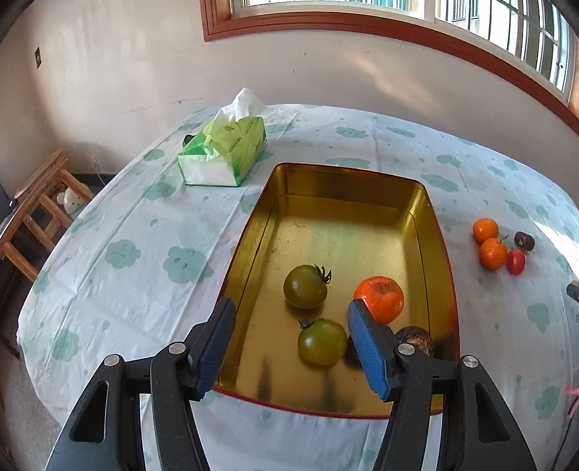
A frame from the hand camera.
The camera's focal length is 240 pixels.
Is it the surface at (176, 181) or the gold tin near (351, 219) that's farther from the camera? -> the surface at (176, 181)
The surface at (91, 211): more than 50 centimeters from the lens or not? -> no
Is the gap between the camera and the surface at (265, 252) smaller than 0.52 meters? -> yes
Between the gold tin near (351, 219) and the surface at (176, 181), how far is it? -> 27.0 centimeters
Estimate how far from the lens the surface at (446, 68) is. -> 46.2 centimeters
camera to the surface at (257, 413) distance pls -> 14.1 centimeters
